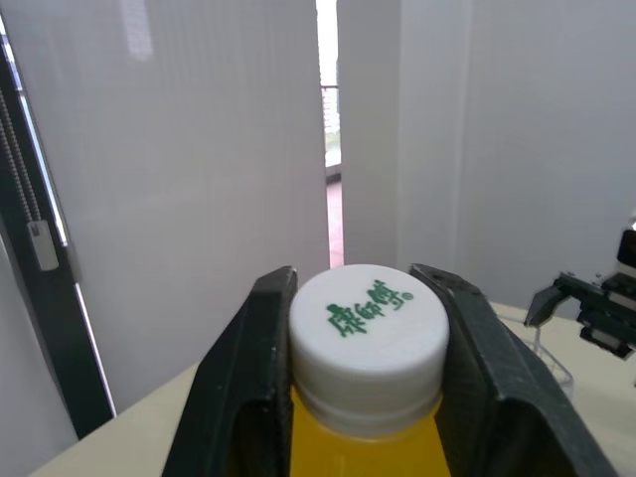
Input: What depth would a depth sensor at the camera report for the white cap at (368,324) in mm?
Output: 72 mm
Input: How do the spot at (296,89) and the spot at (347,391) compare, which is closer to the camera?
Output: the spot at (347,391)
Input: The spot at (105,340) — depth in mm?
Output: 726 mm
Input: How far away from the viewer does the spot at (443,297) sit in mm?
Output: 79 mm
